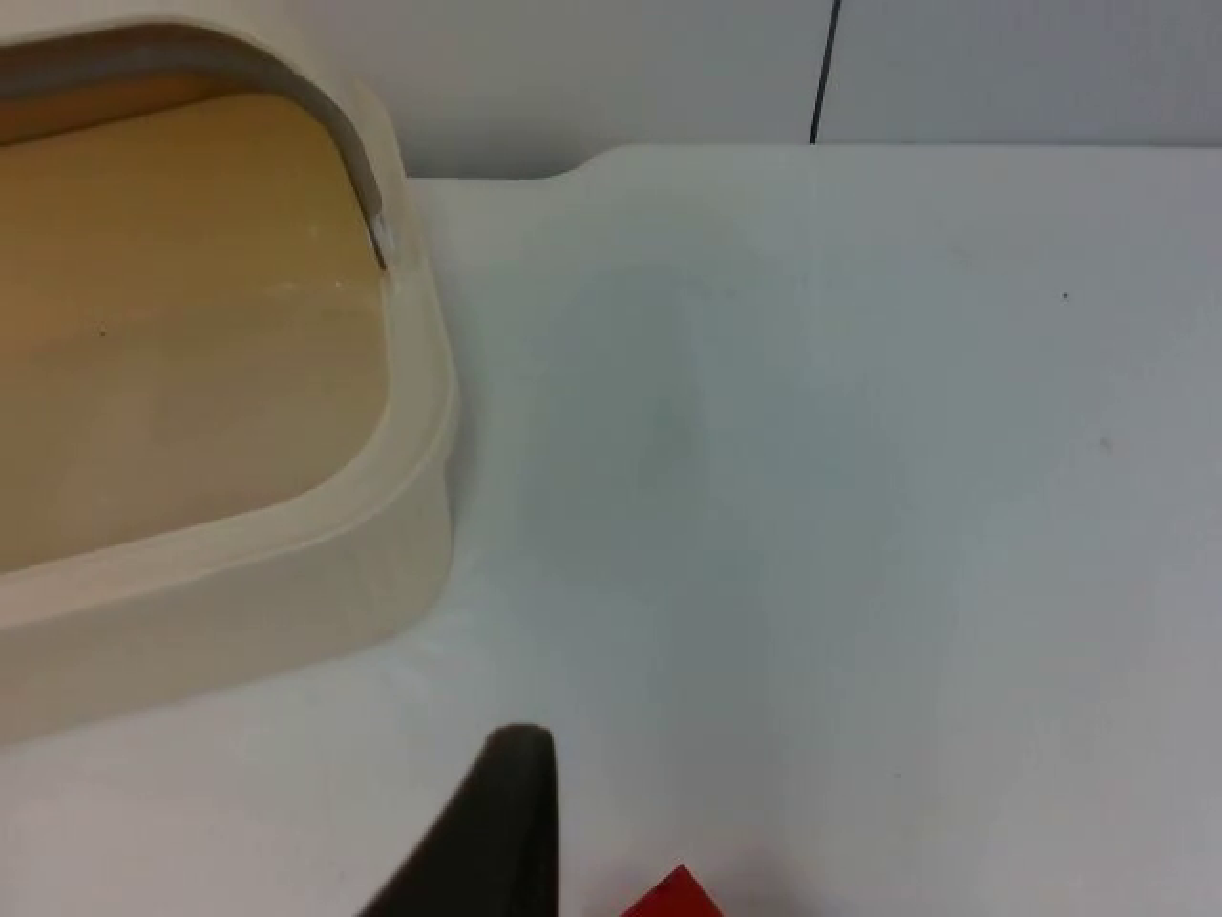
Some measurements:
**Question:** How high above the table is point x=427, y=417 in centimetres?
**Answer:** roughly 13.5 cm

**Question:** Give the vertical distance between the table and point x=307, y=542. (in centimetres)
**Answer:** roughly 13.2 cm

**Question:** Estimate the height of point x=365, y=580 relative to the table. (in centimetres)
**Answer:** roughly 7.4 cm

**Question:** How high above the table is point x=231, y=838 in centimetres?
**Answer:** roughly 0.0 cm

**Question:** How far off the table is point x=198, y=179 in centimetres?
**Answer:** roughly 10.2 cm

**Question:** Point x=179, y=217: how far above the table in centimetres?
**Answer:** roughly 7.7 cm

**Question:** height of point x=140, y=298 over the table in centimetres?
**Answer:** roughly 2.3 cm

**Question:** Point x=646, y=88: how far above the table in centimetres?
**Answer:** roughly 3.9 cm

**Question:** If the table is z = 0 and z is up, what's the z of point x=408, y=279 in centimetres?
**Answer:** roughly 14.2 cm

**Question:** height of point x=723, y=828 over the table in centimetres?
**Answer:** roughly 0.0 cm

